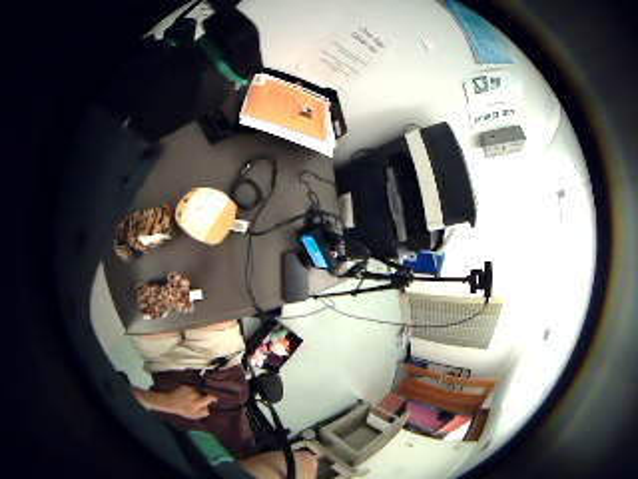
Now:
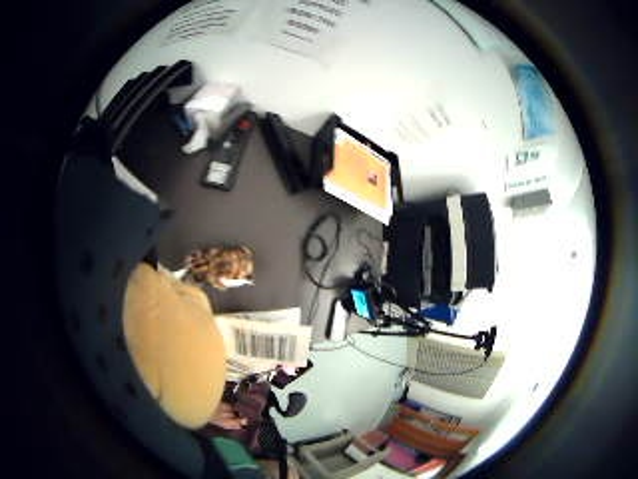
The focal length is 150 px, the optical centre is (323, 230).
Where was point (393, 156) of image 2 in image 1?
[331, 92]
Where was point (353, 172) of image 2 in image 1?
[280, 106]
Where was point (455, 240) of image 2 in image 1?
[422, 176]
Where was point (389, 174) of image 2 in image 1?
[329, 110]
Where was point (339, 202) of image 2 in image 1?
[273, 144]
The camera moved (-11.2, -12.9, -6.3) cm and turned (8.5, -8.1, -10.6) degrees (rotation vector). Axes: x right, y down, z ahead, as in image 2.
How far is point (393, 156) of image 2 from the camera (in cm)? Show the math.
Match in image 1: (331, 92)
Lens distortion: too large to triangulate
Depth by eye ≈ 57.7 cm
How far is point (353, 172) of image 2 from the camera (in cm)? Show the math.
Match in image 1: (280, 106)
Lens distortion: too large to triangulate
Depth by eye ≈ 47.0 cm
